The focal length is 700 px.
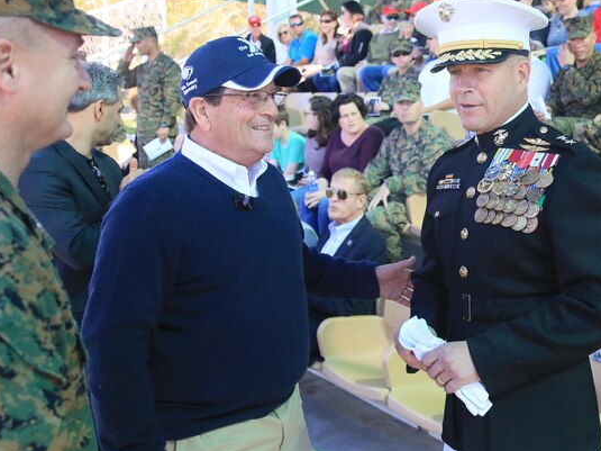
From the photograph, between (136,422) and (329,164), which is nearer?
(136,422)

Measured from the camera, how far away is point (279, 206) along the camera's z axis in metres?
1.99

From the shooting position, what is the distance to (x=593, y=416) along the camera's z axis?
176cm

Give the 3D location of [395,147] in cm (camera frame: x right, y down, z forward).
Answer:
(75, -61, 547)

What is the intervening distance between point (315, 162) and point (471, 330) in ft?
16.2

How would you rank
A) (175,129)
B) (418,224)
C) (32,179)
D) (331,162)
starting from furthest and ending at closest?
(175,129) > (331,162) > (418,224) > (32,179)

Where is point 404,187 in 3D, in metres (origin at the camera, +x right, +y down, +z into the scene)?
(0.80, -0.29, 5.32)

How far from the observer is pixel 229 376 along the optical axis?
178cm

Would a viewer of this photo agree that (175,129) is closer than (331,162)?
No

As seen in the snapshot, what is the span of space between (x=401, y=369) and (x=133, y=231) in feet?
7.00

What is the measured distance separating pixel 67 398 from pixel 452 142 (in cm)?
553

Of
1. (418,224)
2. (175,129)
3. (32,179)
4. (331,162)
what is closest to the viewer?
(32,179)

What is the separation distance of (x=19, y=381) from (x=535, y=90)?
5.59m

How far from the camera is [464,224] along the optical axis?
180 cm

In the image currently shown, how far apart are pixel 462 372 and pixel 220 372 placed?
0.60 meters

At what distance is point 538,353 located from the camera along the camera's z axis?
158cm

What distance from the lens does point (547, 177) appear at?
5.36 ft

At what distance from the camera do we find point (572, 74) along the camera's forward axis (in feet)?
17.9

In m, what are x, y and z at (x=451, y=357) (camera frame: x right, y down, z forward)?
(0.35, 0.31, 1.62)

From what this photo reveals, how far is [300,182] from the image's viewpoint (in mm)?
6577

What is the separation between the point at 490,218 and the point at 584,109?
167 inches

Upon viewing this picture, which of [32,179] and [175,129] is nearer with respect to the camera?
[32,179]

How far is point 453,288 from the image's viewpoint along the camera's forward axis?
1.85 meters
